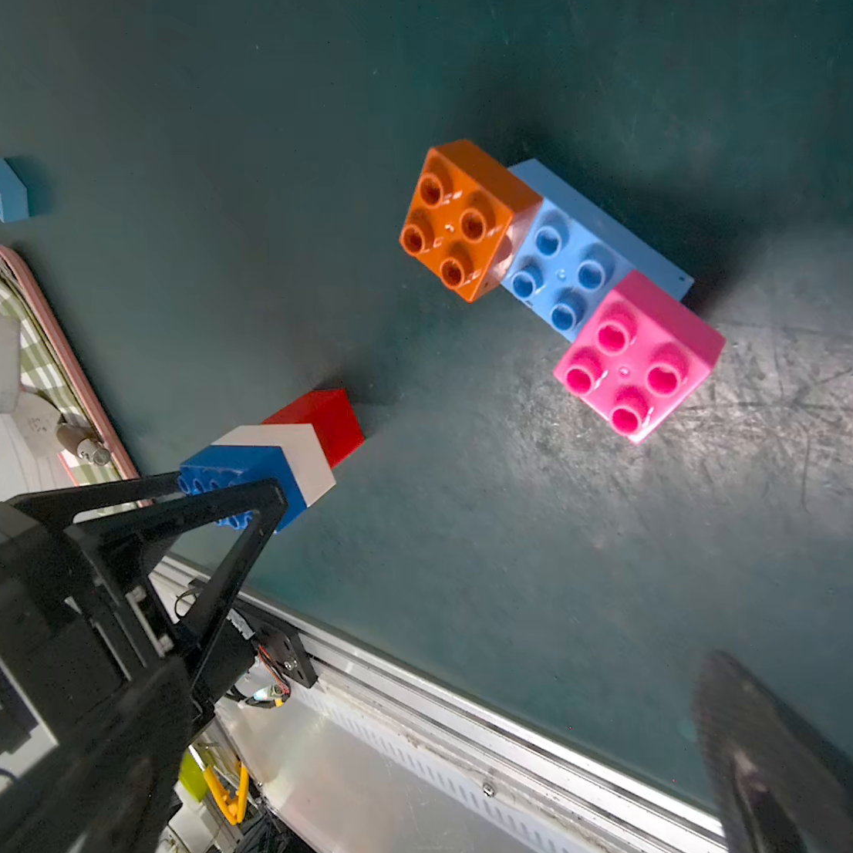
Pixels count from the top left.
If I wanted my jaws lined up with the pink brick at (641, 357), how far would I slide sideways?
58 mm right
If I wanted my jaws lined up with the orange brick at (466, 228), how far would I slide sideways?
11 mm right
What is the depth gap between the gripper fingertips and the orange brick at (466, 228), along the approach direction only?
about 93 mm
Along the line the hand is pointing, how far ahead of the fingertips does the pink brick at (641, 357) lie?
about 68 mm
